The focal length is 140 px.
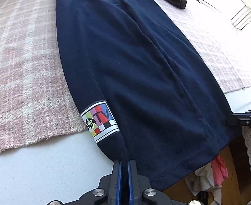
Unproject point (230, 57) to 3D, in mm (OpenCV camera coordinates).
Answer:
(299, -146, 318)

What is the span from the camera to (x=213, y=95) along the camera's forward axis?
0.636 ft

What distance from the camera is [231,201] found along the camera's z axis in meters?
0.548

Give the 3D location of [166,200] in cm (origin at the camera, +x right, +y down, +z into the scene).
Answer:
(2.1, 4.9, 5.7)

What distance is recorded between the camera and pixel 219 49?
0.998 feet

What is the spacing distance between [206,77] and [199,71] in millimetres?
15

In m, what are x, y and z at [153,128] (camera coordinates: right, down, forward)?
(0.028, 0.026, 0.141)

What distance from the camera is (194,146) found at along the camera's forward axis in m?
0.143

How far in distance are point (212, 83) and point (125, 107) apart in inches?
6.19

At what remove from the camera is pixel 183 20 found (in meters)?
0.302

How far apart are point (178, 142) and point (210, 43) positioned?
0.297 m

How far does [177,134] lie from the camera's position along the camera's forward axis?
0.142 meters

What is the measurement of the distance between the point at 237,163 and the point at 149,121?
961mm

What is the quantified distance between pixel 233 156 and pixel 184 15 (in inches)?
34.67

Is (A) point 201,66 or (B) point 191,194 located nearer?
(A) point 201,66

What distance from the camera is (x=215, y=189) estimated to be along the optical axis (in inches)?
20.75

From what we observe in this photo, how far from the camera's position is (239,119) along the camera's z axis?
0.177m

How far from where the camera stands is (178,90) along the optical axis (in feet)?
0.545

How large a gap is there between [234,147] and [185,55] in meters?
0.851

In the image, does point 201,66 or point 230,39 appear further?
point 230,39

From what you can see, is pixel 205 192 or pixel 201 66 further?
pixel 205 192
